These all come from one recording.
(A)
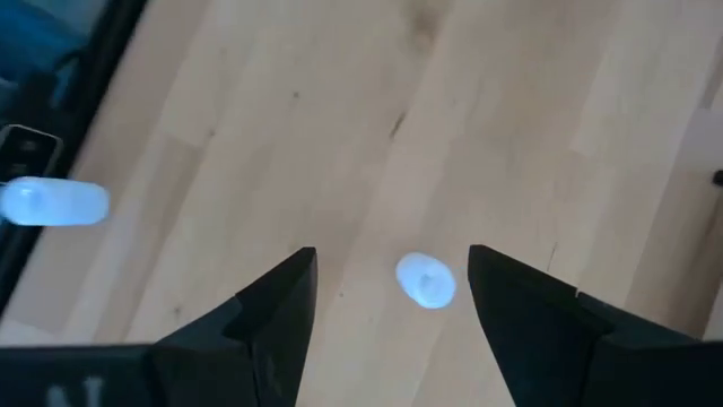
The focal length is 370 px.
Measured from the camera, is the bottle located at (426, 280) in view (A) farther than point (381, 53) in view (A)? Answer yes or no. No.
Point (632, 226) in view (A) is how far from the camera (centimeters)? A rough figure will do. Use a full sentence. Looking through the camera, point (632, 226) in view (A) is about 31cm away.
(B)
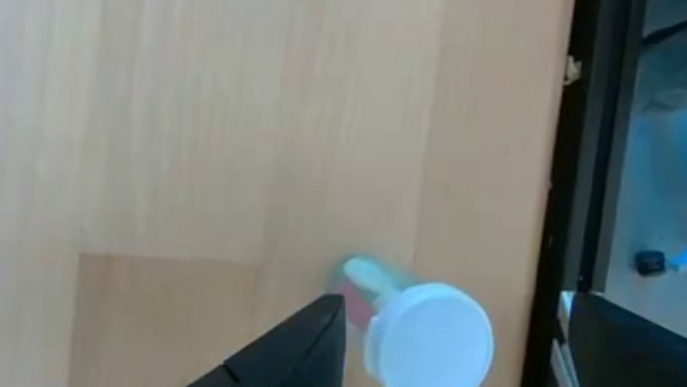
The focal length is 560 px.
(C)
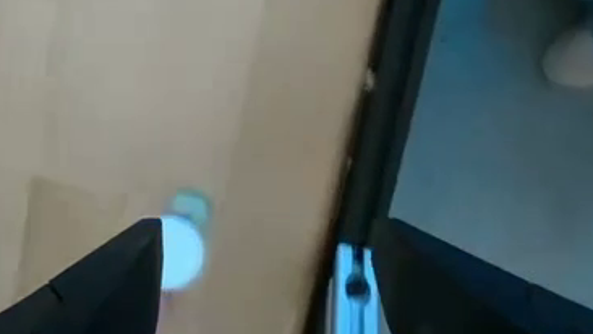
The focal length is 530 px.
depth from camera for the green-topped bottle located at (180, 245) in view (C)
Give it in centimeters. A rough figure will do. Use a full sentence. The depth of the green-topped bottle located at (180, 245) in view (C) is 20cm.
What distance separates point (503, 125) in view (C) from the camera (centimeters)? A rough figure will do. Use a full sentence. Measured from the camera, point (503, 125) in view (C) is 79cm away.
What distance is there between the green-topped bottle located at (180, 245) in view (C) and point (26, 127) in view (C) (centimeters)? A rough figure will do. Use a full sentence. The distance separating the green-topped bottle located at (180, 245) in view (C) and point (26, 127) in view (C) is roughly 11cm.
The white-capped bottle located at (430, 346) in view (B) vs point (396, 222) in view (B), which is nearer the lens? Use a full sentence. Comparing the white-capped bottle located at (430, 346) in view (B) with point (396, 222) in view (B), the nearer to the camera is the white-capped bottle located at (430, 346) in view (B).
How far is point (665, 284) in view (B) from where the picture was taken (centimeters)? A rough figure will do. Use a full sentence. Measured from the camera, point (665, 284) in view (B) is 121cm away.
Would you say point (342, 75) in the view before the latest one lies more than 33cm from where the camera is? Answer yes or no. No.
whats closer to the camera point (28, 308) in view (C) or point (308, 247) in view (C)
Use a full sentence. Checking point (28, 308) in view (C) against point (308, 247) in view (C), the one with less depth is point (28, 308) in view (C).
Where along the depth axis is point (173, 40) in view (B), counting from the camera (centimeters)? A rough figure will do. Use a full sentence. The camera is separated from point (173, 40) in view (B) by 16cm.
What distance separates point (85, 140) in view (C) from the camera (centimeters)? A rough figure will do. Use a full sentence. Point (85, 140) in view (C) appears at a camera distance of 24cm.
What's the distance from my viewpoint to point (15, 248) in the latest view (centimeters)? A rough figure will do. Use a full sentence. The z-distance from the camera to point (15, 248) in the latest view is 25cm.
